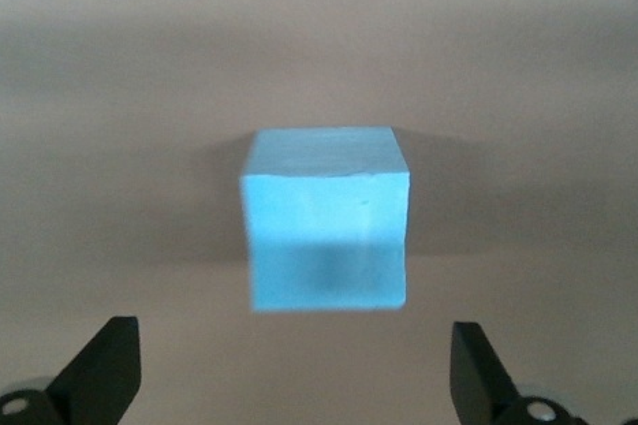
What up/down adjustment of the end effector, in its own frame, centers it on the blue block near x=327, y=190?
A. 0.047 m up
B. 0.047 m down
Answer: A.
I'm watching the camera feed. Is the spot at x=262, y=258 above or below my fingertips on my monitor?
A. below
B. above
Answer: B.
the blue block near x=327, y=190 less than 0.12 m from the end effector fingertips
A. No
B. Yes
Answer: B.
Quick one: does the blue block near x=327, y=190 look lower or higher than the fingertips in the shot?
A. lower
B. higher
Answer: B.
